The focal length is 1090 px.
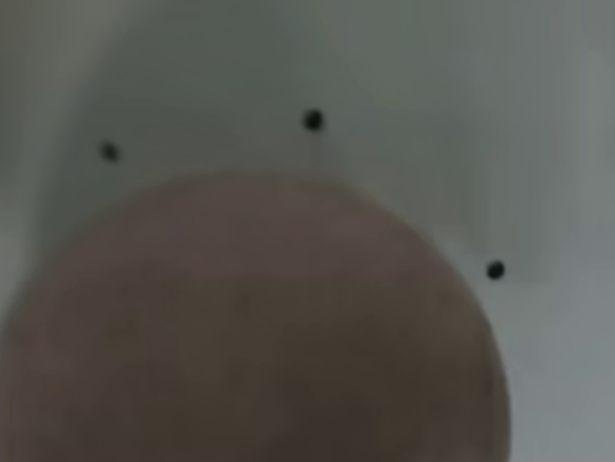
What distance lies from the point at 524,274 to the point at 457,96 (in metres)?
0.027

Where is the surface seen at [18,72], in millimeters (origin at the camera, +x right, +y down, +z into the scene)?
(-40, -22, 149)

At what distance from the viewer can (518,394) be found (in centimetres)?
15.8

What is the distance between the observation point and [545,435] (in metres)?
0.158

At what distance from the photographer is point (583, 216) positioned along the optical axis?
0.510 feet

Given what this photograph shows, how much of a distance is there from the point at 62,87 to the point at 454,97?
5.4 centimetres

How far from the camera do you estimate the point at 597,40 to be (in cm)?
15.3

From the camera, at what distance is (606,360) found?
0.518 feet

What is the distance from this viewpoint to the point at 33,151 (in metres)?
0.151

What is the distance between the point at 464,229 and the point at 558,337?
0.021m

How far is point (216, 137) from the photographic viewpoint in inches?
5.98

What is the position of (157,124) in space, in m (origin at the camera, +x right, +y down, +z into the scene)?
(-0.021, -0.015, 0.151)

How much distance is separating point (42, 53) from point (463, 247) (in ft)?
0.210

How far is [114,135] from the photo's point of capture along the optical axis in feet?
0.496

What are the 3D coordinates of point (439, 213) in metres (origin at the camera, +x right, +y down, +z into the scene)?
(0.019, -0.003, 0.154)

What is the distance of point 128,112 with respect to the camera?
0.151m

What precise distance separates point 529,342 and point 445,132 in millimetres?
32
